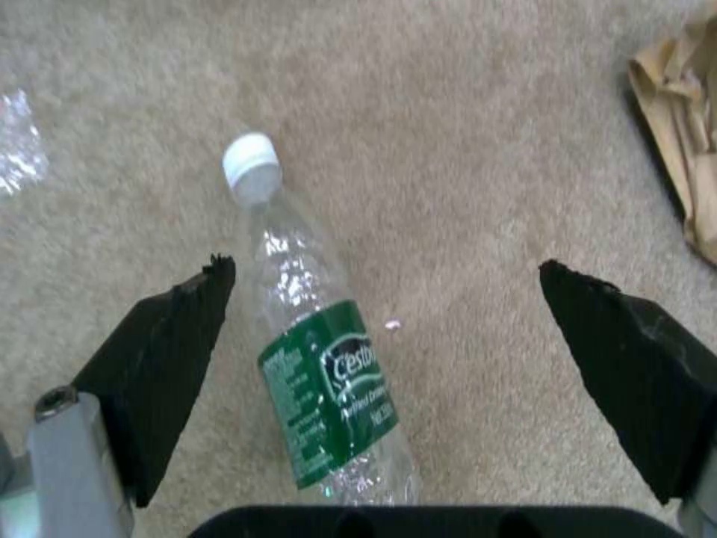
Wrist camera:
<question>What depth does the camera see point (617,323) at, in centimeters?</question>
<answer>9.1 centimeters</answer>
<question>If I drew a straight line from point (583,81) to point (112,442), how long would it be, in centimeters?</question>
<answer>39.1 centimeters</answer>
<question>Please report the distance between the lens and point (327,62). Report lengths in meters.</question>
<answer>0.279 meters</answer>
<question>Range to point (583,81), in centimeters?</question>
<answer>32.7 centimeters</answer>
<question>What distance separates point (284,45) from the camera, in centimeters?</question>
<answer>27.5 centimeters</answer>
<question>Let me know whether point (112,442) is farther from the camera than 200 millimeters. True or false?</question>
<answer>false</answer>
